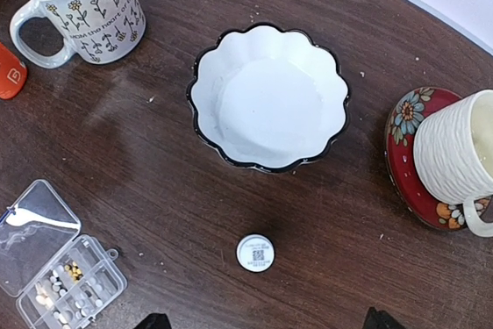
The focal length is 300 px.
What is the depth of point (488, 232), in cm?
22.5
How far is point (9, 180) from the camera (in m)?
0.253
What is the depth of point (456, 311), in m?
0.261
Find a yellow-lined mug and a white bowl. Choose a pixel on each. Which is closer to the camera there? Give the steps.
Yellow-lined mug: pixel (88, 0), depth ≈ 18.7 cm
White bowl: pixel (267, 94), depth ≈ 27.9 cm
Comparison: 18.7 < 27.9
Answer: yellow-lined mug
